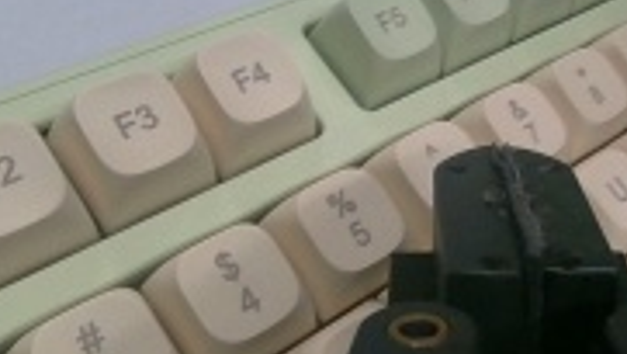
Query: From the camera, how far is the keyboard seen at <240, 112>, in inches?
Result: About 4.5 inches
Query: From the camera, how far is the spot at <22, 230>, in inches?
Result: About 3.9 inches
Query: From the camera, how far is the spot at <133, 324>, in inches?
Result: About 3.8 inches
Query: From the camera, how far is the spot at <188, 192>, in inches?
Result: About 4.5 inches
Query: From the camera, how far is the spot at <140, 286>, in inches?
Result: About 4.2 inches
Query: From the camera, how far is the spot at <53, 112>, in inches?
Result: About 4.2 inches
